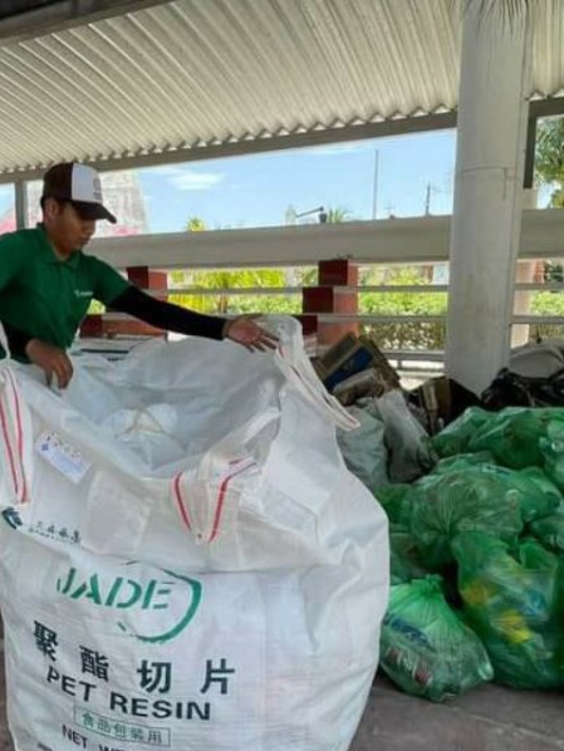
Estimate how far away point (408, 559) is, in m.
2.73
